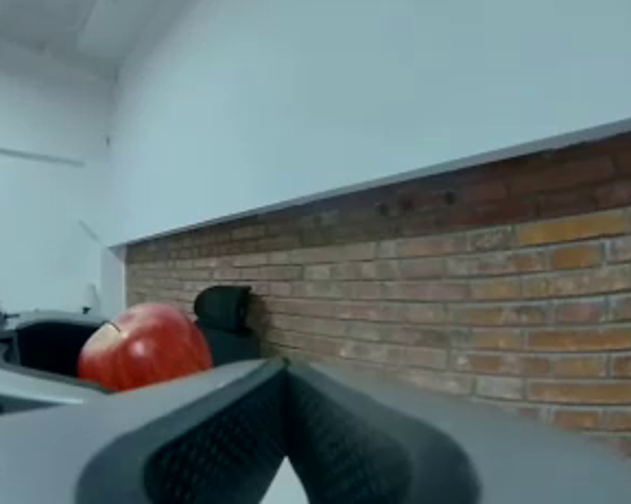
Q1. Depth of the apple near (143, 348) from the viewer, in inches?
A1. 6.6 inches.

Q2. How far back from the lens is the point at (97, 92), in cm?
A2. 236.0 centimeters.

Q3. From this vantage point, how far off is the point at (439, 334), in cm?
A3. 81.0 centimeters.

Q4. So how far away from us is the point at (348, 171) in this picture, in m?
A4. 0.827 meters.

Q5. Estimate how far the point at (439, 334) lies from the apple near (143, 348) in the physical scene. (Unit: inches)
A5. 30.6 inches.

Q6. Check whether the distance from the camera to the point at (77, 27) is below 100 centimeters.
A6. No.

